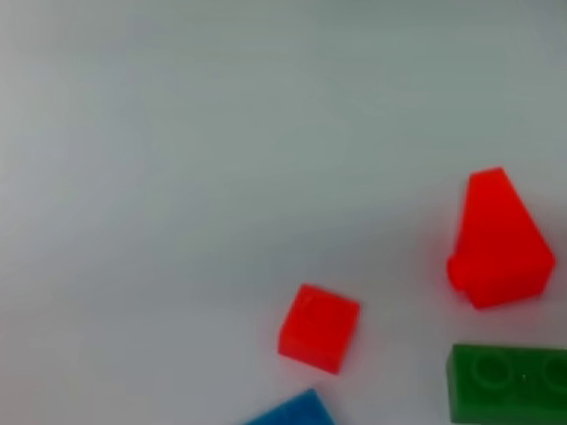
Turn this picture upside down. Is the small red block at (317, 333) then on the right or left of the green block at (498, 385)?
Right.
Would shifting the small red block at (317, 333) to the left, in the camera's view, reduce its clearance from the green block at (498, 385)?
No.
